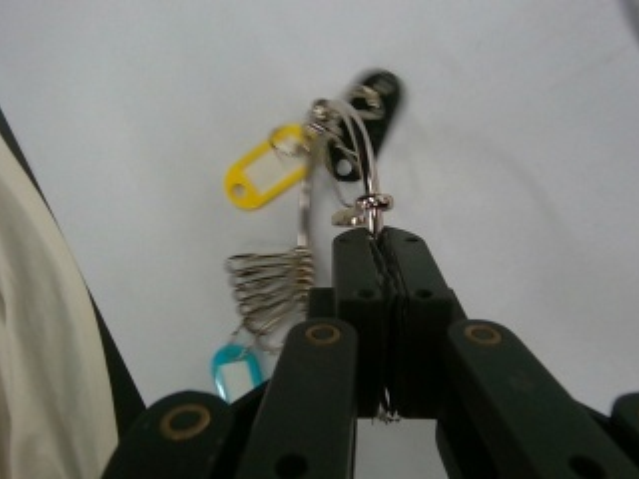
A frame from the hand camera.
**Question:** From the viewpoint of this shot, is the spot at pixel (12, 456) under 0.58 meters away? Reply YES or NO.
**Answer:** YES

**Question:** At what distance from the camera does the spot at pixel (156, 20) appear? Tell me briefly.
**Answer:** About 0.212 meters from the camera.

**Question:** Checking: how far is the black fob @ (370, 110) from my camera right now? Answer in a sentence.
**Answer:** That's 0.179 meters.

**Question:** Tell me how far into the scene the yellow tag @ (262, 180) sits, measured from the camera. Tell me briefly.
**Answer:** Around 0.195 meters.

